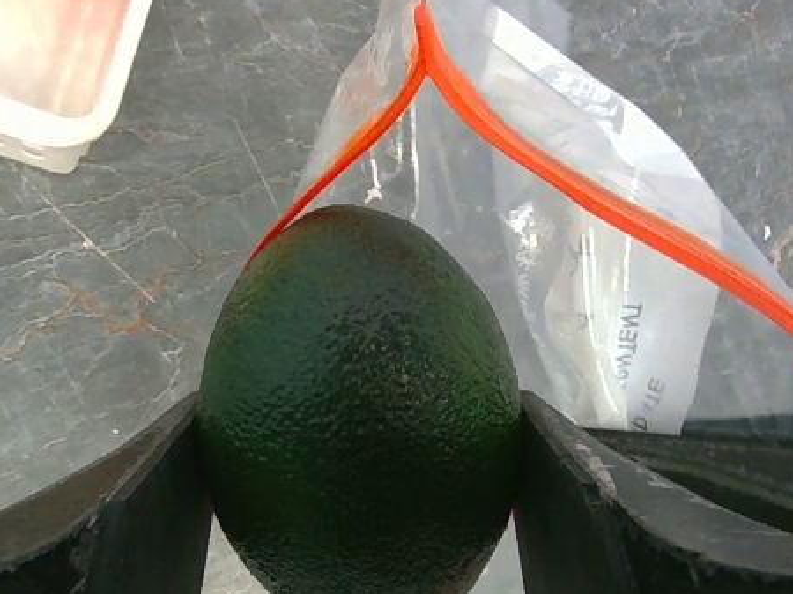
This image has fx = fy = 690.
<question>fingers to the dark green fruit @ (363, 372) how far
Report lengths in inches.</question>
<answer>Around 1.8in, I'd say.</answer>
